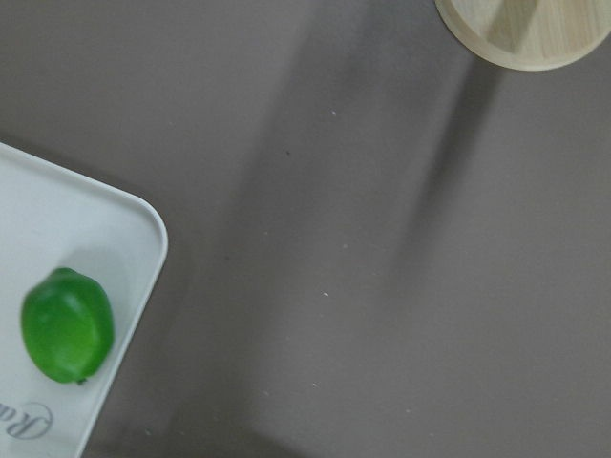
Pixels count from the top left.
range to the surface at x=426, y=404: 31.6 centimeters
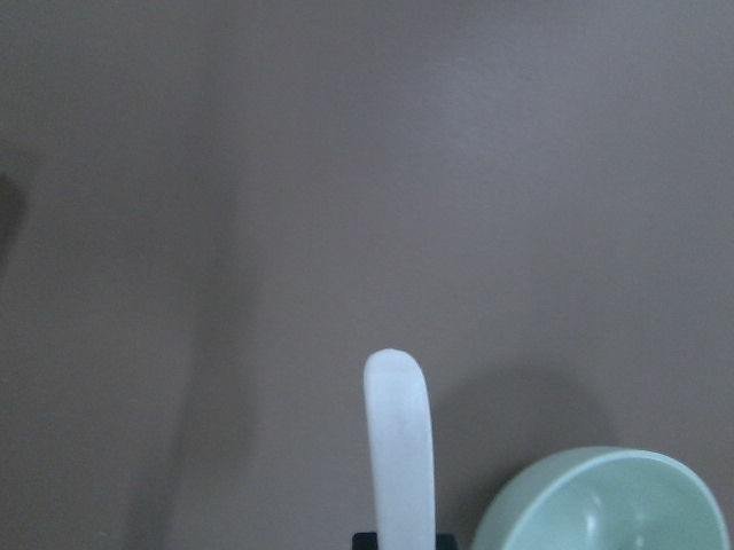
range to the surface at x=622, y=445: 32.4 centimeters
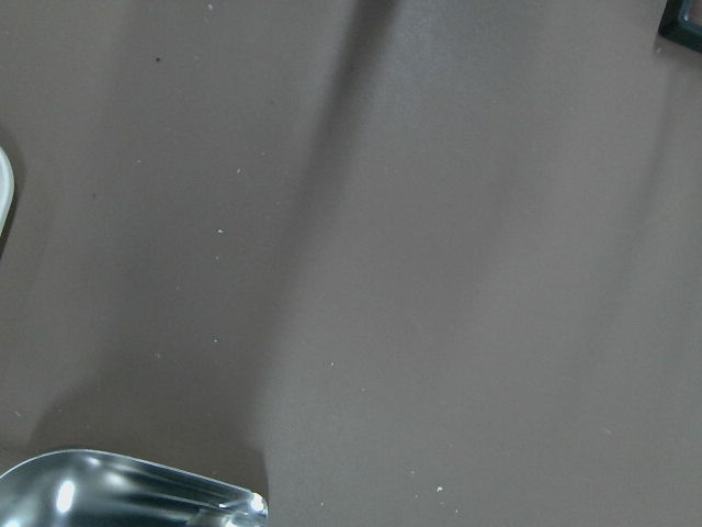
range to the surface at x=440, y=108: 30.6 centimeters
